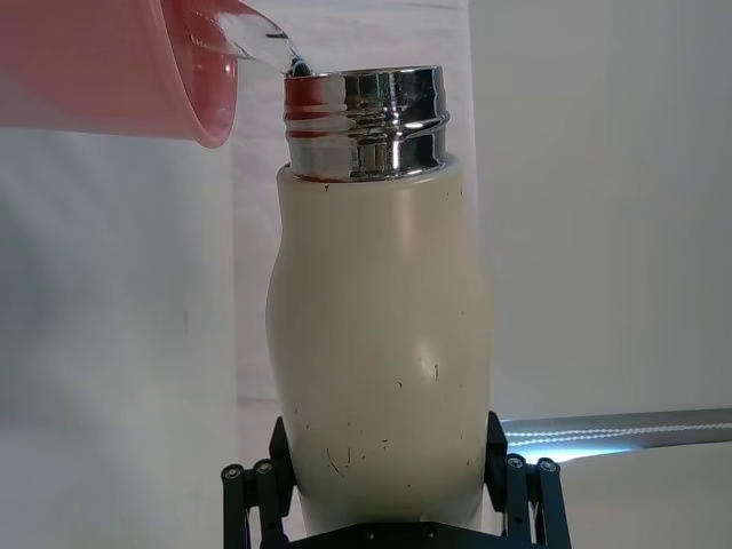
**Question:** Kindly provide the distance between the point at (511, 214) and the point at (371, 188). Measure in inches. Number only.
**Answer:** 25.4

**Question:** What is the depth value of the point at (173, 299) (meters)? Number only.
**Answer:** 0.309

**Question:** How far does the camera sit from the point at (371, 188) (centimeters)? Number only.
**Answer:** 10.3

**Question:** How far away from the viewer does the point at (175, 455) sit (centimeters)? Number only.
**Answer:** 30.1

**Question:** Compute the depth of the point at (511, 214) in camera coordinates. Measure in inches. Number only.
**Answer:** 27.7

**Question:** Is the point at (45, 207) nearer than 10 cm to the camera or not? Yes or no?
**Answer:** no

